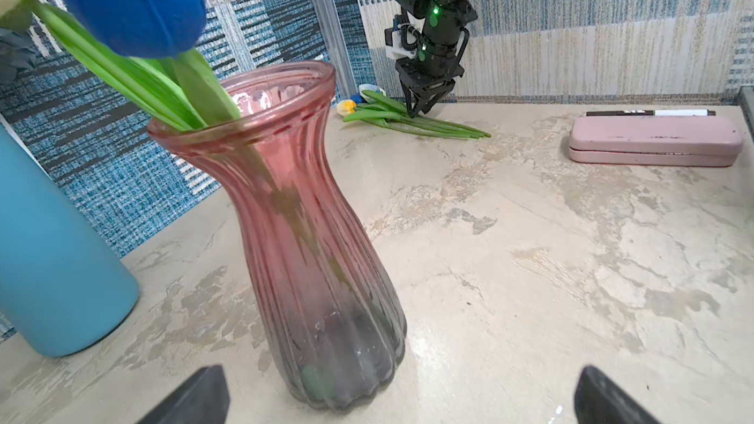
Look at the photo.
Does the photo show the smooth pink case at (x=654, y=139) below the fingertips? No
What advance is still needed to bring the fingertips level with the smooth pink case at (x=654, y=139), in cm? 32.6 centimetres
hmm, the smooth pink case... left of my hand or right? Right
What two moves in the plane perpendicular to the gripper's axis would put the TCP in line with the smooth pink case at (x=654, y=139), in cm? Right by 30.3 centimetres and down by 5.9 centimetres
